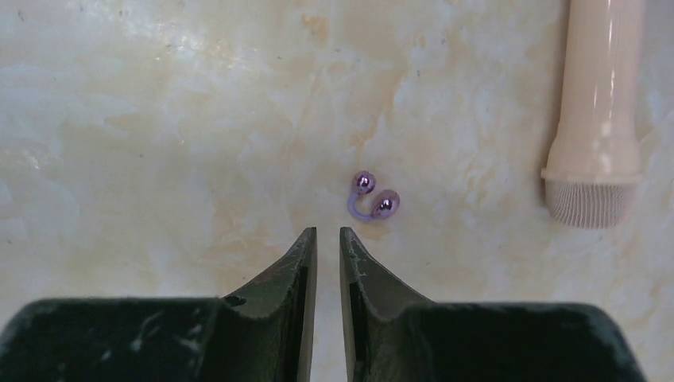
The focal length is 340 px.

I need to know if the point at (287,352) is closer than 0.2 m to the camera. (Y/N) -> Y
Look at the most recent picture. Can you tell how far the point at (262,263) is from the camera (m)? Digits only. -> 0.191
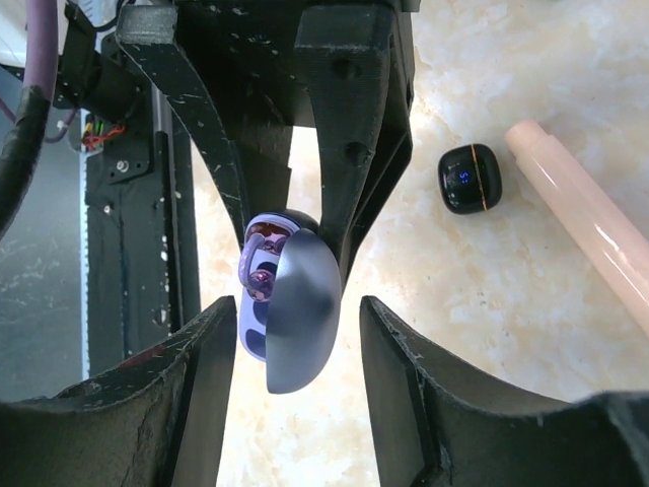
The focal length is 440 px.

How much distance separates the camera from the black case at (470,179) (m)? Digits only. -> 0.334
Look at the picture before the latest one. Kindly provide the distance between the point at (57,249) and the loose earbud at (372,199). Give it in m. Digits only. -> 0.161
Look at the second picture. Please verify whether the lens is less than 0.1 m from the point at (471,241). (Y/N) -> N
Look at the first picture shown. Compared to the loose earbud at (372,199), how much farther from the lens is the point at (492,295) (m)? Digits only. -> 0.040
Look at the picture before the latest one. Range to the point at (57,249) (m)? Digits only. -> 0.163
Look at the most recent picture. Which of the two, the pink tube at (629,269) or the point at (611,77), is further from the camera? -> point at (611,77)
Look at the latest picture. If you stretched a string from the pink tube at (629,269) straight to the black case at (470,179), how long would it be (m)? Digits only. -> 0.118
